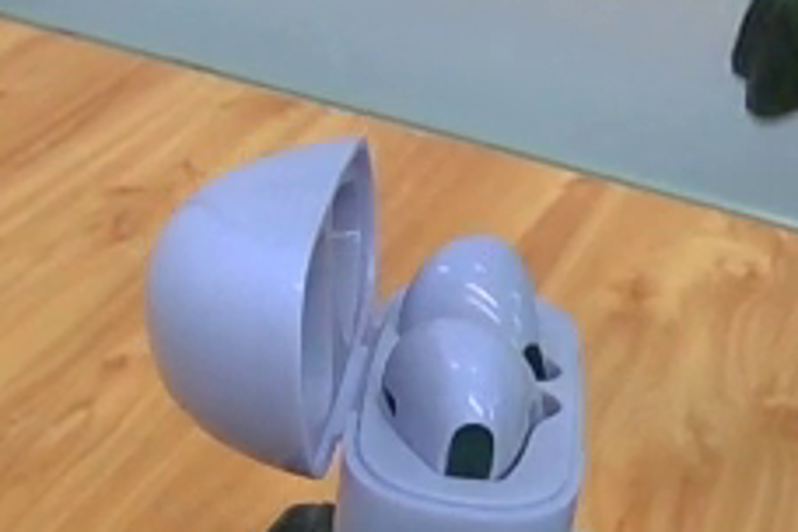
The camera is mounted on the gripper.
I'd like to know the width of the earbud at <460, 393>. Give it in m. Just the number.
0.014
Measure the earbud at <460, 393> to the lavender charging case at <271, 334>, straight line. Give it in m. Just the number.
0.017
